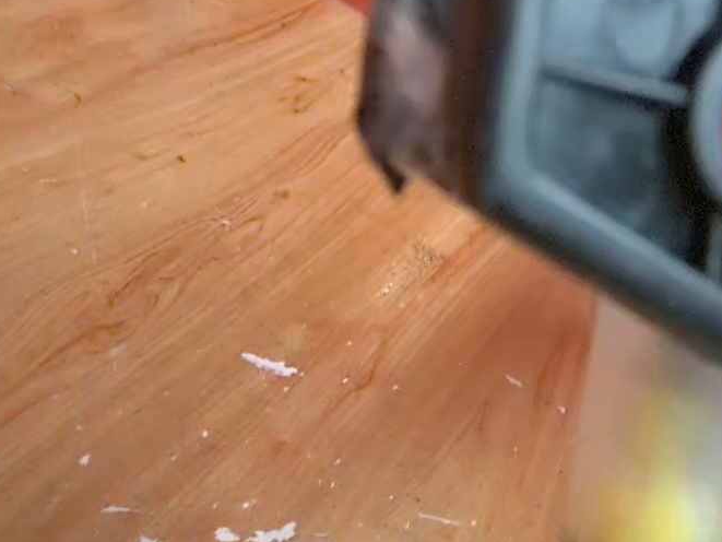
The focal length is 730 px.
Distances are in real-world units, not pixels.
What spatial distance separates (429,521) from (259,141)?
0.285 meters

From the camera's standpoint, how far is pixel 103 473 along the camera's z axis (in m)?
0.356

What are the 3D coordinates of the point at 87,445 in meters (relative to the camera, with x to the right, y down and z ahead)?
(-0.110, 0.069, 0.363)

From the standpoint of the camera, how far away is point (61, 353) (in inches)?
15.48

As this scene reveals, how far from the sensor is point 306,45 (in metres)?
0.653

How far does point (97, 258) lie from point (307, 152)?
0.540 feet

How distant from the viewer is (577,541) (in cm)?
5.7

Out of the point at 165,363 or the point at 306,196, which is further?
the point at 306,196

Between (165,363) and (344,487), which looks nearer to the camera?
(344,487)

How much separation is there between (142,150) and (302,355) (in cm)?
17.3

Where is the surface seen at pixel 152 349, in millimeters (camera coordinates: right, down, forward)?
(-95, 35, 406)

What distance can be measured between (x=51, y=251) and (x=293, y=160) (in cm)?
16.3

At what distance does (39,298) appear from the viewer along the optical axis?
0.414m

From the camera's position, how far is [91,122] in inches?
20.22

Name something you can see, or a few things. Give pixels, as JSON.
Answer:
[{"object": "clear pen cap", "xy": [657, 458]}]

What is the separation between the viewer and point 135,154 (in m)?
0.505

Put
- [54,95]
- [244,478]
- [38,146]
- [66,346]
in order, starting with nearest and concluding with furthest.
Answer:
[244,478]
[66,346]
[38,146]
[54,95]

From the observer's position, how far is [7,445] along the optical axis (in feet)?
1.172
